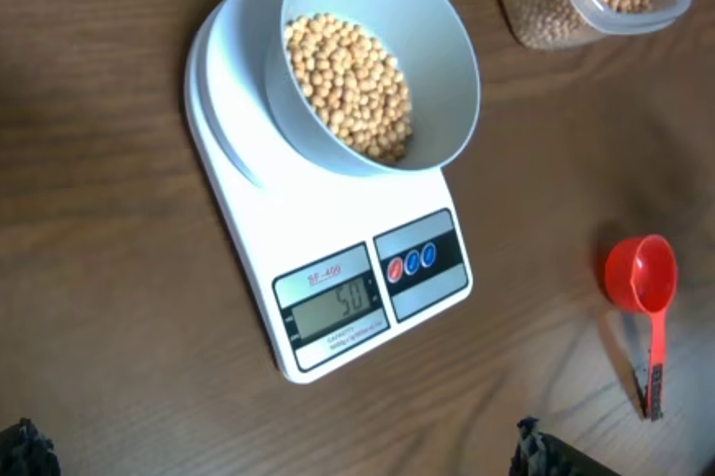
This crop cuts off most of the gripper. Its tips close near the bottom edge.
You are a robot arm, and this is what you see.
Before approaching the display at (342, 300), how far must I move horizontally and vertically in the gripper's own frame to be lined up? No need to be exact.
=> Right by 3cm, then down by 8cm.
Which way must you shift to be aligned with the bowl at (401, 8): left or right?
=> Right.
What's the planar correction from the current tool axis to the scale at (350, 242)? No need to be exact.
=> Right by 4cm, then down by 5cm.
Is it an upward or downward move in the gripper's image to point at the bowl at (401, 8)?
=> Up.
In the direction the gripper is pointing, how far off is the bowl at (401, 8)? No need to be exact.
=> ~26cm.
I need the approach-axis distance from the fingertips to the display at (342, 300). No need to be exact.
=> ~20cm.
